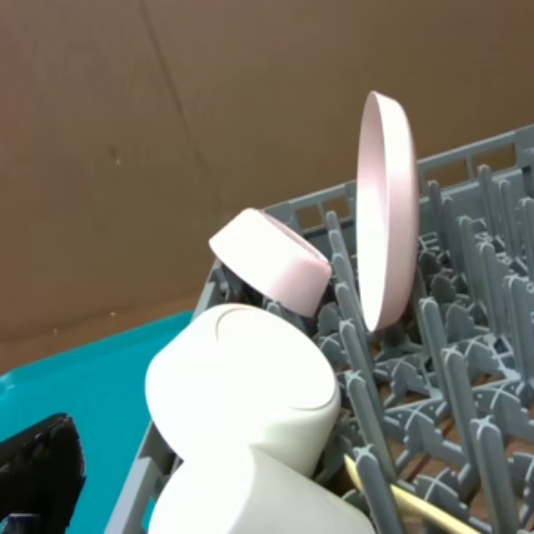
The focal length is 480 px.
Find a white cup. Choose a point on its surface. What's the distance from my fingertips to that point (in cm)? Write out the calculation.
Where the fingertips would meet: at (307, 441), depth: about 9.5 cm
White cup: at (242, 387), depth: about 25.1 cm
Forward = object depth - fingertip depth = 25.1 - 9.5 = 15.6 cm
Right of the fingertips: about -3.4 cm
Down from the fingertips: about 3.0 cm
Straight-line distance = sqrt(forward^2 + right^2 + down^2) = sqrt(15.6^2 + (-3.4)^2 + 3.0^2) = 16.2 cm
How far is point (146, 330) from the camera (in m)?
0.57
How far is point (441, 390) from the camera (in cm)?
32.3
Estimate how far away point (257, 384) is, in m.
0.26
